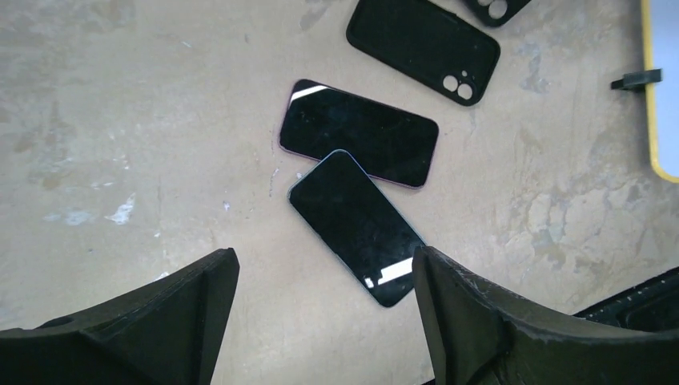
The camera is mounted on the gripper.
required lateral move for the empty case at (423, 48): right
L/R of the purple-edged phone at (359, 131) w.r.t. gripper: right
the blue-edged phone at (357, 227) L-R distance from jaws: 20 mm to the right
